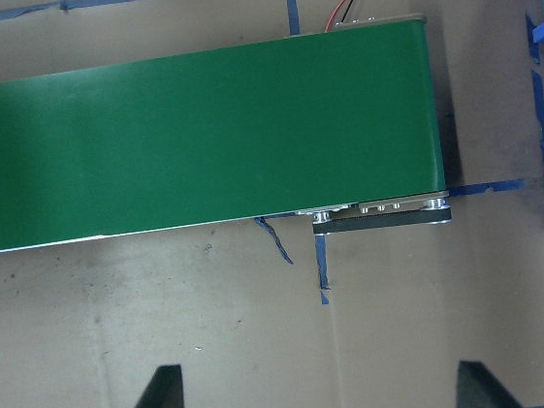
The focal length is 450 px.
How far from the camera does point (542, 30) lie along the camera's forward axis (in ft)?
1.394

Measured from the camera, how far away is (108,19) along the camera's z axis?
0.473 m

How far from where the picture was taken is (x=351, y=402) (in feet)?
1.540

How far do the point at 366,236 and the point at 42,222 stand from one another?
0.308m

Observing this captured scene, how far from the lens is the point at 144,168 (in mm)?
403

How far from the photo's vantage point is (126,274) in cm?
48.0

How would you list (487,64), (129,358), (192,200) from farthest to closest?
(129,358), (487,64), (192,200)

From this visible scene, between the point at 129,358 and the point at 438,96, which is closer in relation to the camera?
the point at 438,96

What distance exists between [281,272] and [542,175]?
0.938 ft

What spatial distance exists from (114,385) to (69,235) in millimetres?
185

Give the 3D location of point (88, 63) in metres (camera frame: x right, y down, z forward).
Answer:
(-0.191, -0.147, 0.475)

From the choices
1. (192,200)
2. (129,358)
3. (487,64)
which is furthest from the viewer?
(129,358)

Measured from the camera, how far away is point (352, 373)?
1.537 ft

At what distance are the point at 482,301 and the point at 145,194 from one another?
0.353m

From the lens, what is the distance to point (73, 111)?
1.333 ft

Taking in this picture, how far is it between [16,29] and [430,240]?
19.08 inches

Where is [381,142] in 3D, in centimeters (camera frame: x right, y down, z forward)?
(9.6, -5.3, 38.9)

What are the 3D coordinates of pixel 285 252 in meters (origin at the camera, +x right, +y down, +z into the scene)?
(0.014, 0.051, 0.469)

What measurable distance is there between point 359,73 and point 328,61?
29mm

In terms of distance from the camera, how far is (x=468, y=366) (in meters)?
0.137

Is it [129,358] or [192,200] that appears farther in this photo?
[129,358]

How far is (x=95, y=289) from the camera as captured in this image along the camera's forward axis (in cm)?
48.2

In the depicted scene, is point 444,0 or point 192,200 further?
point 444,0
